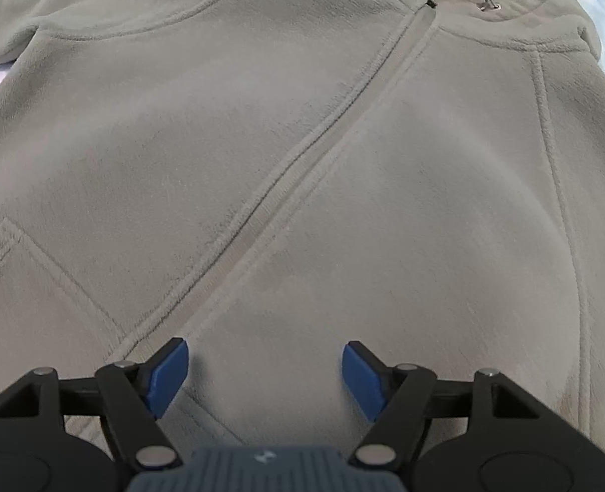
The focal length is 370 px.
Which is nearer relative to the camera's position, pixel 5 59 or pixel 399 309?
pixel 399 309

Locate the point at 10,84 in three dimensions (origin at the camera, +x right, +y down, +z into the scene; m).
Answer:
(-0.232, -0.136, 0.214)

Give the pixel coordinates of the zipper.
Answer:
(302,161)

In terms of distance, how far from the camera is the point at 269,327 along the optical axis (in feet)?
0.611

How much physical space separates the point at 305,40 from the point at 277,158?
98mm

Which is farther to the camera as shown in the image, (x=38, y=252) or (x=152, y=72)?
(x=152, y=72)

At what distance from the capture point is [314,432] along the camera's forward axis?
0.166 m

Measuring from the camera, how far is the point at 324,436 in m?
0.165

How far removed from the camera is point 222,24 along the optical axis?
0.239 metres

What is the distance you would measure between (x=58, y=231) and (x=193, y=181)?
0.305 ft

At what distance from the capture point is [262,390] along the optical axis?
17.6 centimetres

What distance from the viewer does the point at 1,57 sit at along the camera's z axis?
0.269 m

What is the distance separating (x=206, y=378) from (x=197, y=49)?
0.217m

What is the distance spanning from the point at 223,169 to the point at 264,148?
0.027 m

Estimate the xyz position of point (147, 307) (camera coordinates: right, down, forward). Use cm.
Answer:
(-8.3, 3.3, 18.7)

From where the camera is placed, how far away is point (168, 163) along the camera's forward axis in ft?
0.688

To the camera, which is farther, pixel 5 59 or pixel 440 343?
pixel 5 59

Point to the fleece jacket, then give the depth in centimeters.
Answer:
[273,148], 20.9 centimeters

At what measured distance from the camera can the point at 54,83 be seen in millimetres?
228
